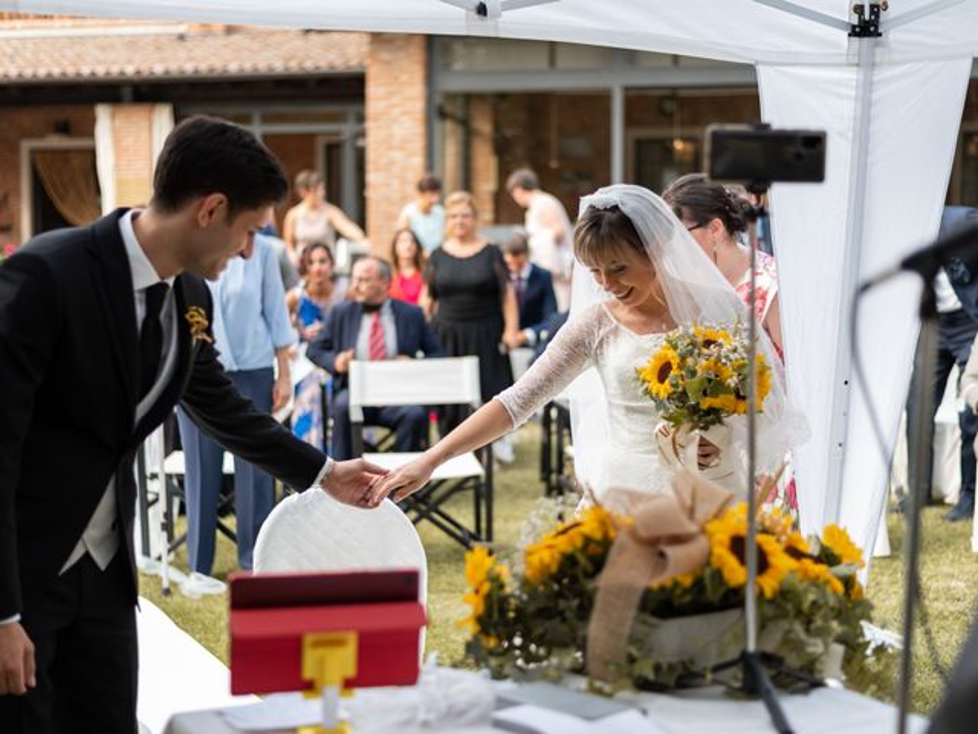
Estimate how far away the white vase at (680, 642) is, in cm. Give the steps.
Edges: (630, 643), (744, 636)
True size ~ 19.2 cm
Apparent size = sqrt((744 - 630)**2 + (643 - 636)**2) = 114 px
Focal length ~ 1450 px
Distance = focal length * true size / apparent size = 1450 * 19.2 / 114 = 244.2 cm
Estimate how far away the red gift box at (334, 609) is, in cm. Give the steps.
Edges: (228, 628), (426, 621)
True size ~ 30.3 cm
Apparent size = sqrt((426 - 228)**2 + (628 - 621)**2) = 198 px
Distance = focal length * true size / apparent size = 1450 * 30.3 / 198 = 221.9 cm
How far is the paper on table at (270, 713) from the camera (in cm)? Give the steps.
Edges: (219, 713), (321, 713)
True size ~ 16.9 cm
Apparent size = 321 - 219 = 102 px
Distance = focal length * true size / apparent size = 1450 * 16.9 / 102 = 240.2 cm
